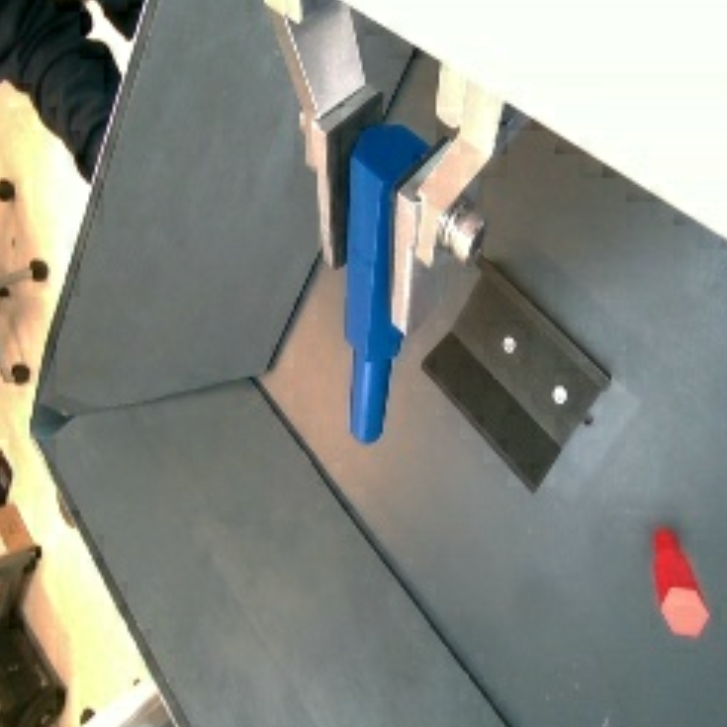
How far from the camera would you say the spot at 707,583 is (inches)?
13.4 inches.
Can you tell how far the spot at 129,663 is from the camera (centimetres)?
222.6 centimetres.
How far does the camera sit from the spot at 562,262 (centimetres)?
37.9 centimetres.
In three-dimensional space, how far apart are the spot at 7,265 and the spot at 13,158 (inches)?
16.3 inches.
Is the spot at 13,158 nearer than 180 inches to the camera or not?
Yep.
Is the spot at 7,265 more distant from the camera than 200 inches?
Nope.
